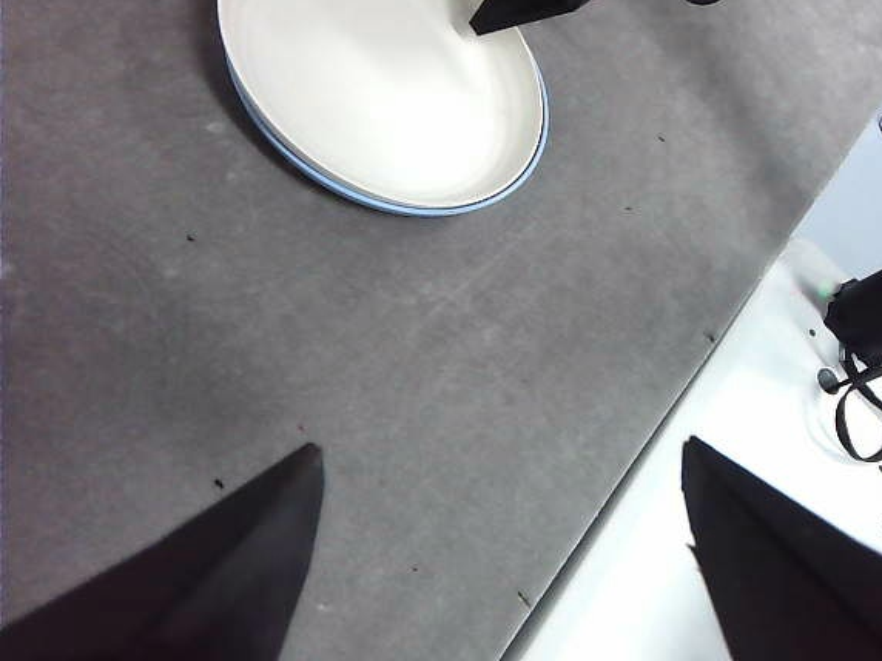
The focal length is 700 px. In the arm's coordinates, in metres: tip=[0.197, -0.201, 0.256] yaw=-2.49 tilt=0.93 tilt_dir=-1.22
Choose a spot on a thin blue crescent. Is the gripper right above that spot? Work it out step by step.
Thin blue crescent: at (381, 204)
Going straight down, the gripper lands at: (313, 600)
Gap right in the image ~ 0.007 m
Gap up in the image ~ 0.200 m
Image right, in the arm's axes = (cos(yaw), sin(yaw)) = (cos(-2.49), sin(-2.49)) = (-0.795, -0.606)
Image up, in the arm's axes = (-sin(yaw), cos(yaw)) = (0.606, -0.795)
Move = gap right * image right + gap up * image up = 0.007 * (-0.795, -0.606) + 0.200 * (0.606, -0.795) = (0.116, -0.163) m
New position = tip + move = (0.197, -0.201) + (0.116, -0.163) = (0.313, -0.364) m
Distance to move = sqrt(0.116**2 + (-0.163)**2) = 0.200 m
Lined up (within 0.02 m)? 0.200 >= 0.02, so no
